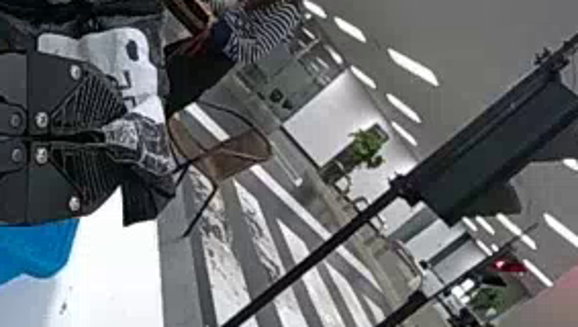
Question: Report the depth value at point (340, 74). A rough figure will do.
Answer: Roughly 244 in

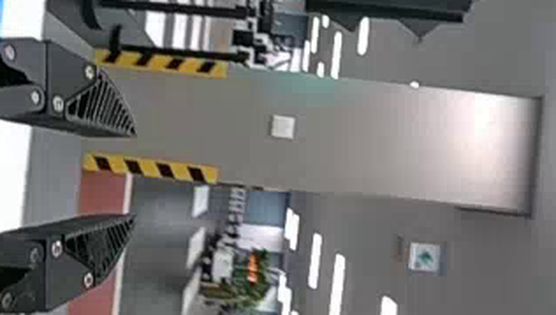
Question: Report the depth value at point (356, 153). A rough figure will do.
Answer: Roughly 90 in

